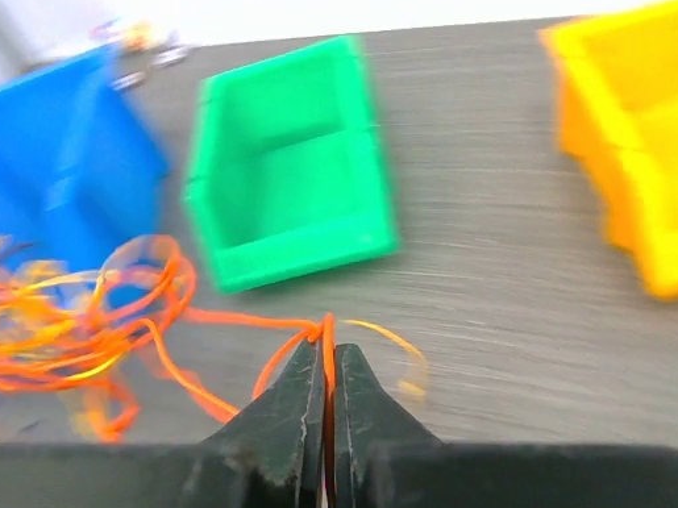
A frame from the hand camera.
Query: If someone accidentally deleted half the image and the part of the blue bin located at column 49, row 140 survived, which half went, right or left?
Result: right
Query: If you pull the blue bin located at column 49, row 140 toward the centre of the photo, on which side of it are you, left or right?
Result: right
